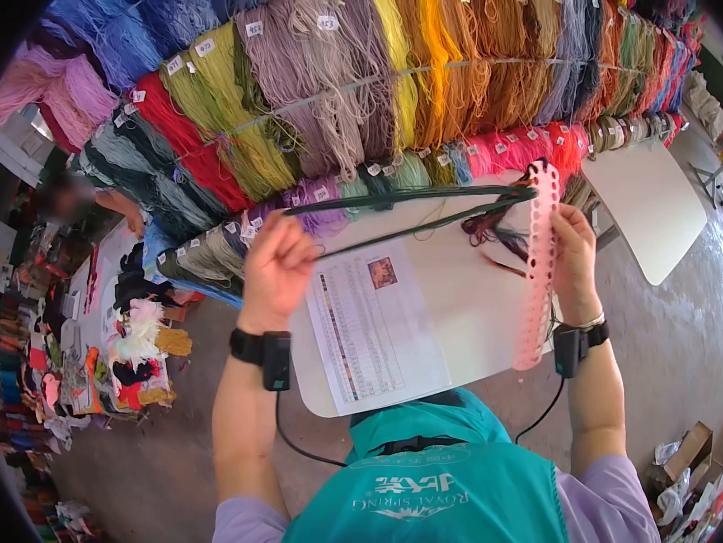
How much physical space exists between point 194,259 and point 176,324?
1.679 meters

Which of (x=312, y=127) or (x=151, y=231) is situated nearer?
(x=312, y=127)

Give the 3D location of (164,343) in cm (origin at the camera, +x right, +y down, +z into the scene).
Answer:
(-90.8, 31.9, 101.4)

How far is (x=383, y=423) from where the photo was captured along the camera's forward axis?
0.434 meters

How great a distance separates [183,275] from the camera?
0.559m

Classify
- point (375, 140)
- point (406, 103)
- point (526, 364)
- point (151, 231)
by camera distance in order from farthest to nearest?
point (151, 231) > point (375, 140) > point (406, 103) > point (526, 364)

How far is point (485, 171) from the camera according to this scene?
520mm

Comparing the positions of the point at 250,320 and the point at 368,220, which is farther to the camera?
the point at 368,220

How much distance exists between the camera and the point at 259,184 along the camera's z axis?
0.489 meters

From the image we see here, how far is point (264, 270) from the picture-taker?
1.004 ft

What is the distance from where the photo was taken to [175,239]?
1.752ft

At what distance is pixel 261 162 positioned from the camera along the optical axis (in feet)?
1.424

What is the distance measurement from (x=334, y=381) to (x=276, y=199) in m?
0.367

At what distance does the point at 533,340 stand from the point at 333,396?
35.1 cm

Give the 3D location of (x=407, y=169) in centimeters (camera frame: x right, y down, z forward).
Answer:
(8.6, -19.6, 50.5)

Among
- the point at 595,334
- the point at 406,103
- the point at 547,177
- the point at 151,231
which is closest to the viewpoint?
the point at 595,334

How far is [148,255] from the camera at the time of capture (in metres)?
0.534

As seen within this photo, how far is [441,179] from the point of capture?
0.527 metres

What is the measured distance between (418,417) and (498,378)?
1.129 meters

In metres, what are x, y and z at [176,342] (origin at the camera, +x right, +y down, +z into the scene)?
(-0.892, 0.330, 1.091)

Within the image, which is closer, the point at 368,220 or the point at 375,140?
the point at 375,140

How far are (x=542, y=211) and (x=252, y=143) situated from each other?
0.446m

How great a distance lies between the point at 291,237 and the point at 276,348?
127 mm
